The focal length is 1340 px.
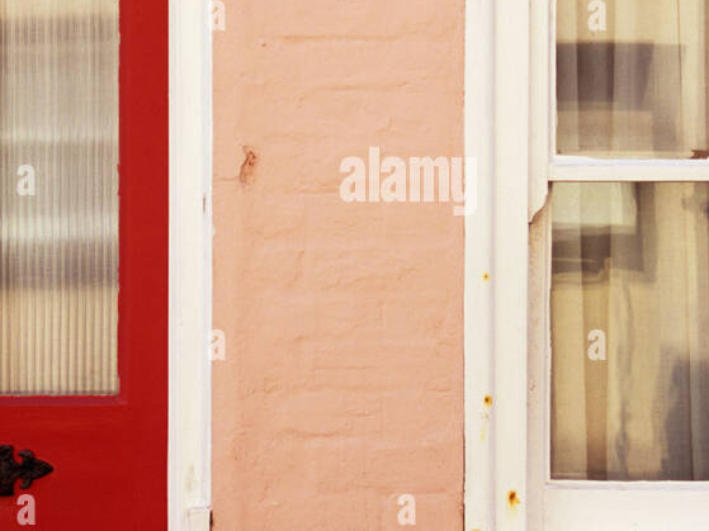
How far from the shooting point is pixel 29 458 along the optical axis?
315cm

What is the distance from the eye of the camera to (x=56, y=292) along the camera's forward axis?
127 inches

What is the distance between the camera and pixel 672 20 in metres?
3.15

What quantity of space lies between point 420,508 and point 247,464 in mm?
409

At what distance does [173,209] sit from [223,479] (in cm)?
63

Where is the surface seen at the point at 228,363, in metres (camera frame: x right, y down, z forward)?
(-0.29, 0.22, 3.08)

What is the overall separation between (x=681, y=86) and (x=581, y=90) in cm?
24

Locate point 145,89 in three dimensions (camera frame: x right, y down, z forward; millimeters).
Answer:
(-490, -414, 3156)

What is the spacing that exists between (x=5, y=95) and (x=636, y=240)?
60.6 inches

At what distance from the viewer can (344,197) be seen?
307 centimetres

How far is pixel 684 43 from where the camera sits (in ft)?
10.3

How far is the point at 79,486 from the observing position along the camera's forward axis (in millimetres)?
3164

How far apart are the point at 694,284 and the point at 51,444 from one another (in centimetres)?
156

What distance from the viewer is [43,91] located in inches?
126

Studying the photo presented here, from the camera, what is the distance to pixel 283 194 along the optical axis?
3.07 m

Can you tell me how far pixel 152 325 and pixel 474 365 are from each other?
0.76m

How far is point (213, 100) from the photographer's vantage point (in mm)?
3065

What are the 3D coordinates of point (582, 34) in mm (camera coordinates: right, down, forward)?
(542, -548, 3149)
